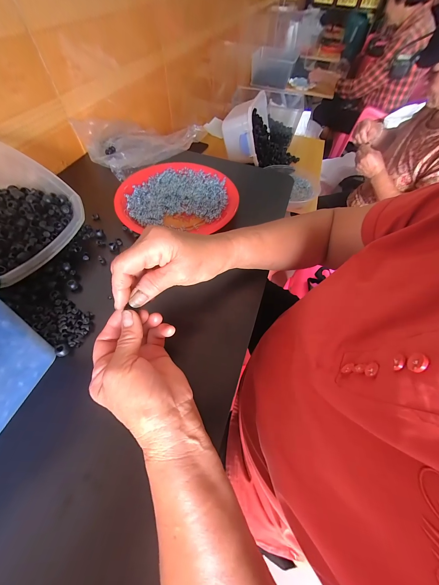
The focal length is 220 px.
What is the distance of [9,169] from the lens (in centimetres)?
34.4

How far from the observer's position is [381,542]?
0.13m

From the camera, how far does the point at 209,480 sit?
18.1 centimetres

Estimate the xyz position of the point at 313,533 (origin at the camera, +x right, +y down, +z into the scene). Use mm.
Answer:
(67, 172, 155)

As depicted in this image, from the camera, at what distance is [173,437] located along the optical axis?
0.584 feet

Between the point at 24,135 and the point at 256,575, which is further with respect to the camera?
the point at 24,135

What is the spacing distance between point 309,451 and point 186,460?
101mm

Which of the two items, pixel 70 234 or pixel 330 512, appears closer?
pixel 330 512

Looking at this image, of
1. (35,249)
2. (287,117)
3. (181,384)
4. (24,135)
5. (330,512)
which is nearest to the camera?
(330,512)

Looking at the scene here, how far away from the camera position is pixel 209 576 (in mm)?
151

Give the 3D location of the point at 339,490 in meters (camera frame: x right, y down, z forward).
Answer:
(0.085, 0.140, 0.153)

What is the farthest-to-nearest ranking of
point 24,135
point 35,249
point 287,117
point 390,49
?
point 390,49
point 287,117
point 24,135
point 35,249

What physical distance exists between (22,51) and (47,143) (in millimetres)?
127

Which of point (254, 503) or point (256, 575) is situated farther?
point (254, 503)

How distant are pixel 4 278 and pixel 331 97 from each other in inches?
96.54

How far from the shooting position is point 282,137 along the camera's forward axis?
3.357 feet

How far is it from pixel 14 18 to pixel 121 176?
243 millimetres

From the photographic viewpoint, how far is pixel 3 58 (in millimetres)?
344

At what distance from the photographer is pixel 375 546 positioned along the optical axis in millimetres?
128

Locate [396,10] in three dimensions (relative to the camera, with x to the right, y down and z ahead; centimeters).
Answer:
(115.5, -184.6, 141.7)

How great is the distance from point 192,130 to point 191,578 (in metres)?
0.74

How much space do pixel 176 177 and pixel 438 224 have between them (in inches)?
17.33

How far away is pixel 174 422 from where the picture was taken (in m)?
0.18
